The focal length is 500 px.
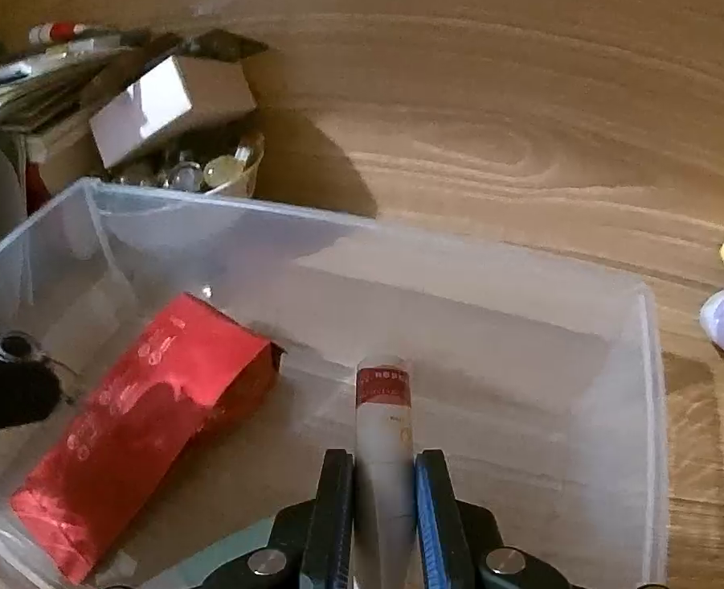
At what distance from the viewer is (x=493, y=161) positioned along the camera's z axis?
0.271 metres

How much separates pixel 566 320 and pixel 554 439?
0.173ft

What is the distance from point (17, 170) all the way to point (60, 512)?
19.7cm

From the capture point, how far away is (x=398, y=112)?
0.272 metres

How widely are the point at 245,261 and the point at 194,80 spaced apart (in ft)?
0.361

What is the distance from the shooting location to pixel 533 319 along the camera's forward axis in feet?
0.563

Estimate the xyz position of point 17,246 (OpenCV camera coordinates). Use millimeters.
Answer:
(-154, -25, 183)

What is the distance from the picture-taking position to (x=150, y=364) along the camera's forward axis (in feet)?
0.625

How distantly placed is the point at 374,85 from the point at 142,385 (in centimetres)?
20.0

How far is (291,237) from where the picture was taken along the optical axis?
0.189m

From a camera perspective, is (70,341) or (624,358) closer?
(624,358)

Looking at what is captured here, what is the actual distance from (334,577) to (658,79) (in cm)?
26.2

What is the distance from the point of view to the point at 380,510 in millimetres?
107

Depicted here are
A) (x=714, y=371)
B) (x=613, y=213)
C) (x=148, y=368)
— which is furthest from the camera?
(x=613, y=213)

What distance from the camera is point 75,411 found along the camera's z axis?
0.668 feet

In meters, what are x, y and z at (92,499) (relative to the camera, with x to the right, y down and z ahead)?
(-0.104, 0.075, 0.157)

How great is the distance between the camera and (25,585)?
136mm

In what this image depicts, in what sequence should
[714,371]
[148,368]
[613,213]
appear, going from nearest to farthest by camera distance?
[148,368], [714,371], [613,213]

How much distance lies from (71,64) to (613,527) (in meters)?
0.312

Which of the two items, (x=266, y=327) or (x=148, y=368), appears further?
(x=266, y=327)

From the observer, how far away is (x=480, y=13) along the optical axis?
0.730 ft

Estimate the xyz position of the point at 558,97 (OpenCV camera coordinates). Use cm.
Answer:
(10.3, -10.7, 23.5)

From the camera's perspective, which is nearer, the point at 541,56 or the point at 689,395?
the point at 689,395
